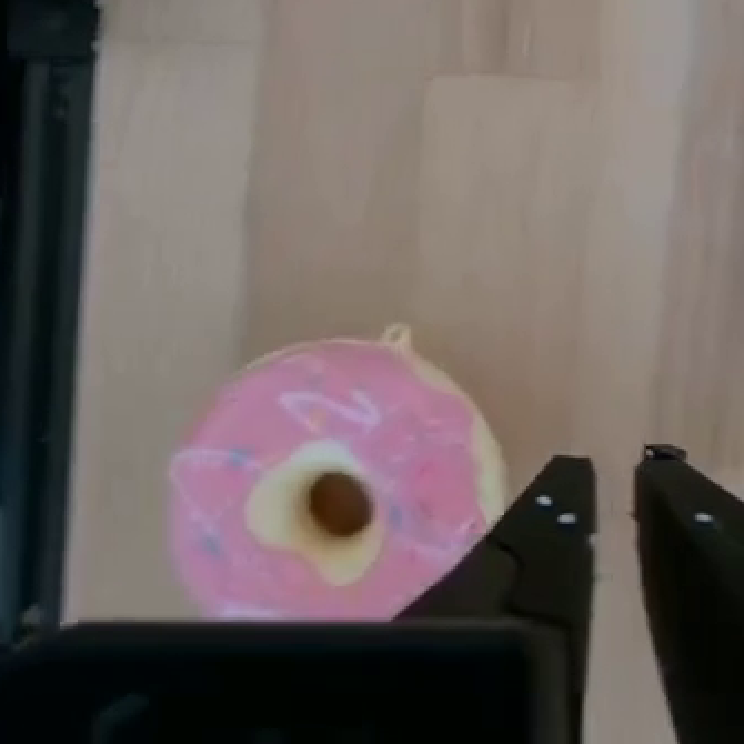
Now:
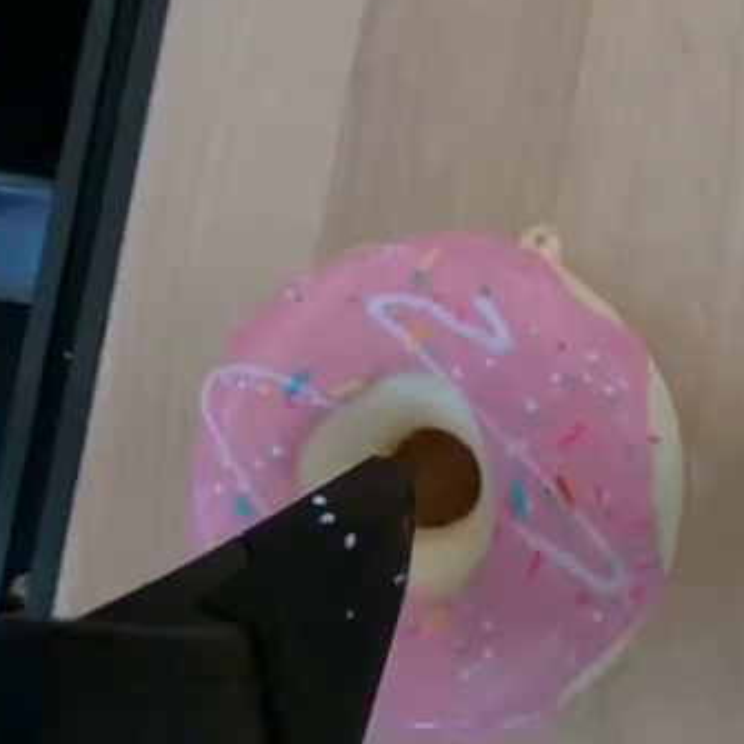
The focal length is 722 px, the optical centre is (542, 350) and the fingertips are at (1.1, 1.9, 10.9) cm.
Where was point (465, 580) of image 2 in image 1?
[367, 571]
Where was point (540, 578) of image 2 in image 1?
[416, 564]
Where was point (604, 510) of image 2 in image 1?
[450, 516]
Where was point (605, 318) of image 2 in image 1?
[442, 392]
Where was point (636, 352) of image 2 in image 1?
[464, 411]
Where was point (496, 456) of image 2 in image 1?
[379, 492]
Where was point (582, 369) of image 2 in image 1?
[428, 431]
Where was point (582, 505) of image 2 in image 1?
[436, 515]
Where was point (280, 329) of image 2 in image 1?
[222, 421]
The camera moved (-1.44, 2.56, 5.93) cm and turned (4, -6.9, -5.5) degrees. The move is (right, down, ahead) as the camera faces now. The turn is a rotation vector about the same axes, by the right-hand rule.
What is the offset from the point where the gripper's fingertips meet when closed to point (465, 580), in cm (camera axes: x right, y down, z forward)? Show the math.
Match in image 1: (367, 571)
Lens distortion: small
Without the rotation = (367, 571) rotated by (-4, 6.9, 5.5) degrees = (431, 608)
Parallax in x = 431 - 465 = -34 px
Pixels from centre = 431 - 542 = -111 px
Depth = (focal length · move right - pixels from centre · move ahead) / parallax = (722 · (-1.44) - (-111) · 5.93) / (-34) = (-1039.68 - (-658.23)) / (-34) = -381.45 / (-34) = 11.2 cm
Right of the camera = (x - centre x) · depth / focal length = (465 - 542) · 11.2 / 722 = -1.2 cm
Down from the camera = (y - centre y) · depth / focal length = (580 - 350) · 11.2 / 722 = 3.6 cm
Offset = (right, down, depth) - fingertips = (-1.2, 3.6, 11.2) - (1.1, 1.9, 10.9) = (-2.3, 1.7, 0.3) cm
Between the fingers? maybe
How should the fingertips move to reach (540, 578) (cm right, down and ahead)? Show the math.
Match in image 1: (416, 564)
Lens distortion: small
Without the rotation = (416, 564) rotated by (-4, 6.9, 5.5) degrees = (480, 607)
Parallax in x = 480 - 540 = -60 px
Pixels from centre = 480 - 542 = -62 px
Depth = (focal length · move right - pixels from centre · move ahead) / parallax = (722 · (-1.44) - (-62) · 5.93) / (-60) = (-1039.68 - (-367.66)) / (-60) = -672.02 / (-60) = 11.2 cm
Right of the camera = (x - centre x) · depth / focal length = (540 - 542) · 11.2 / 722 = 0.0 cm
Down from the camera = (y - centre y) · depth / focal length = (578 - 350) · 11.2 / 722 = 3.5 cm
Offset = (right, down, depth) - fingertips = (0.0, 3.5, 11.2) - (1.1, 1.9, 10.9) = (-1.1, 1.6, 0.3) cm
Between the fingers? maybe
